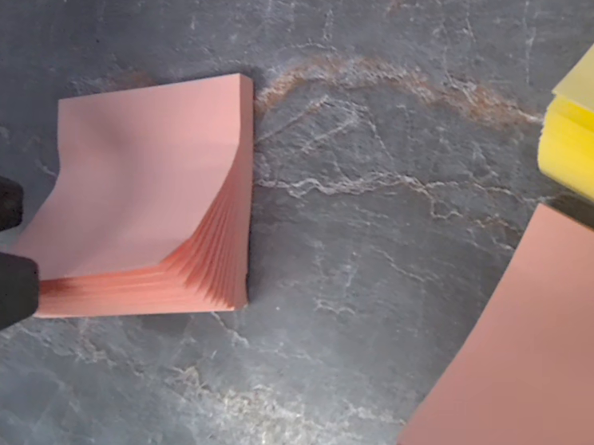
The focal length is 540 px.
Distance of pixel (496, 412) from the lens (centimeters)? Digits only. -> 12.4
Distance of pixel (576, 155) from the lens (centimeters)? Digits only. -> 12.2
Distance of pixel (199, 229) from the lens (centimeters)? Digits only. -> 18.1
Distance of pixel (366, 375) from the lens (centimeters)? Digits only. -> 16.9
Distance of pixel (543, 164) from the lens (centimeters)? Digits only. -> 13.6
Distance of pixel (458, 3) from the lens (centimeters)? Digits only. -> 16.9
